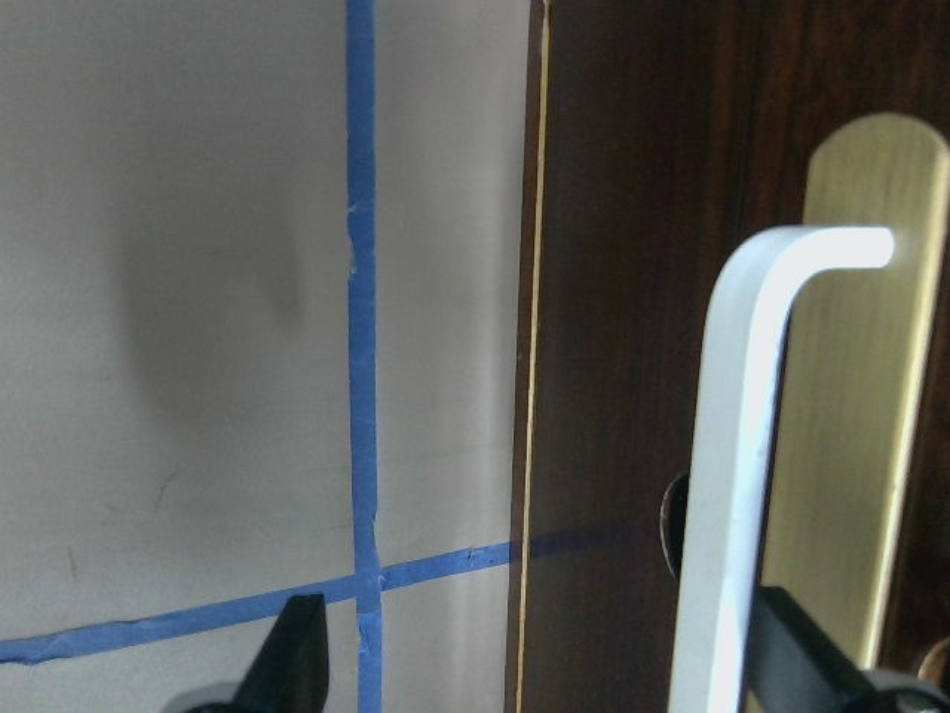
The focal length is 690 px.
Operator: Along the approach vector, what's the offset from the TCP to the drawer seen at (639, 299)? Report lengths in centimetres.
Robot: Only counting the approach direction, the drawer seen at (639, 299) is forward of the fingertip plane by 5.5 cm.
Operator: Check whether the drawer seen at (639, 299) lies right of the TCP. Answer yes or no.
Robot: Yes.
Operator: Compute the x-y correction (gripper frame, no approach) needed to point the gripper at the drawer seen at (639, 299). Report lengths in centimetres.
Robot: The in-plane displacement from the gripper axis to the drawer seen at (639, 299) amounts to 3.5 cm to the right and 7.0 cm up.
